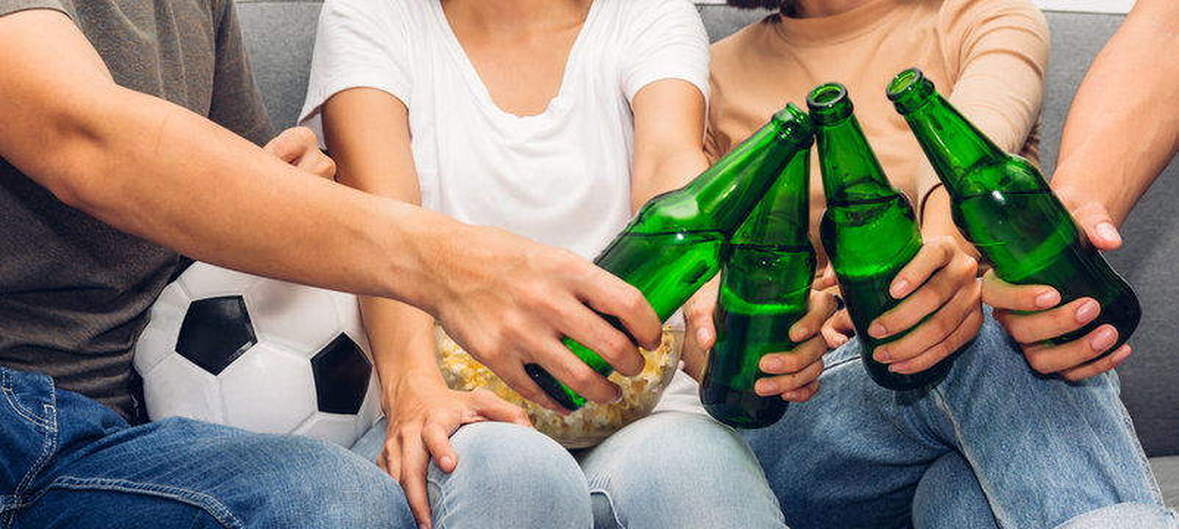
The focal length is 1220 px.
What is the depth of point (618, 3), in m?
1.396
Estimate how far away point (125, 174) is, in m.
0.815
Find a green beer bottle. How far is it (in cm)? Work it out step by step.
Location: (863, 229)
Opposite edges: (831, 83), (901, 388)
Apparent span = √((901 - 831)² + (388 - 83)²) = 313 px
Actual span ≈ 21.8 cm
Distance = focal length · actual span / apparent span = 1220 · 21.8 / 313 = 85.0 cm
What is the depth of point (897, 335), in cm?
85.3
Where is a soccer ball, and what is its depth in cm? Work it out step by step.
Location: (257, 357)
Opposite edges: (146, 331), (378, 387)
Apparent span = √((378 - 146)² + (387 - 331)²) = 239 px
Actual span ≈ 21.7 cm
Distance = focal length · actual span / apparent span = 1220 · 21.7 / 239 = 110.8 cm
